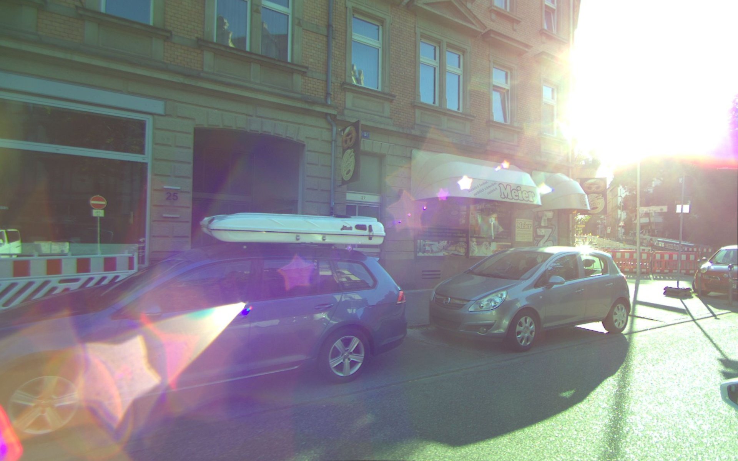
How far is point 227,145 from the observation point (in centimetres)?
1217

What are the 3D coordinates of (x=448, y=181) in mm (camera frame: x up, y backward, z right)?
(1309, -10047, 2028)

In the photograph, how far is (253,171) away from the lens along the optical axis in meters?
12.7

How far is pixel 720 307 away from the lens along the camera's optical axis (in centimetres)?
921

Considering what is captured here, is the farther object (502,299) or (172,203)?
(172,203)

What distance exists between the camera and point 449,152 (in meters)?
11.6

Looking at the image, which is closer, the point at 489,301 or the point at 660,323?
the point at 489,301

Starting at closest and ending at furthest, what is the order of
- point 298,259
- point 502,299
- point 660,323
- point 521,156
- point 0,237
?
point 298,259 → point 502,299 → point 660,323 → point 0,237 → point 521,156

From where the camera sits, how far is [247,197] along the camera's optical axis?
1281cm

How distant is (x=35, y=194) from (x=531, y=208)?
15.4 m

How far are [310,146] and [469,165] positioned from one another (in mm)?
4434

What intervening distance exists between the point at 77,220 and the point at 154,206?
4.12 metres

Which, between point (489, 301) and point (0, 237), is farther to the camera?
point (0, 237)

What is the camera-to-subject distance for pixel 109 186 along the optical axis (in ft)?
38.1

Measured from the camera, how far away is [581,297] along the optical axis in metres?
6.26

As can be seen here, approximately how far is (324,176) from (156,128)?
3760 millimetres

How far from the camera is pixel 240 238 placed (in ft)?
12.3

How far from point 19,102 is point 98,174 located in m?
4.53

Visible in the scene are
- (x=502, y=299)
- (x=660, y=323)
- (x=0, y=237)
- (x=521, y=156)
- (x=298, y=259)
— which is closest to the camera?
(x=298, y=259)

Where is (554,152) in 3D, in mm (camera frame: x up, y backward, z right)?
(2899, -14188, 6860)

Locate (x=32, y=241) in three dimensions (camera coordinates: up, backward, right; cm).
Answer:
(-18, -911, -816)

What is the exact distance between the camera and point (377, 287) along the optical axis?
14.8ft

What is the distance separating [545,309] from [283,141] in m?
8.29
